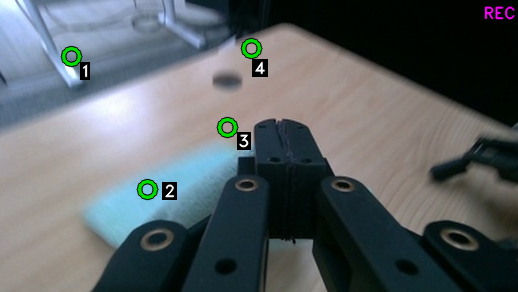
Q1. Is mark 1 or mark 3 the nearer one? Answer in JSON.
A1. {"result": "mark 3"}

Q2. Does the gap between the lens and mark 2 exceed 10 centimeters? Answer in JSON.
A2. {"result": true}

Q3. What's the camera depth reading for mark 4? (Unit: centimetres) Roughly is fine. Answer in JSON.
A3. {"result_cm": 54}

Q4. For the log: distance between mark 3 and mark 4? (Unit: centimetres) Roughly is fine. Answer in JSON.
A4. {"result_cm": 23}

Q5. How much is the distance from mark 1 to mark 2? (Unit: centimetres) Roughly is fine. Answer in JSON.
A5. {"result_cm": 178}

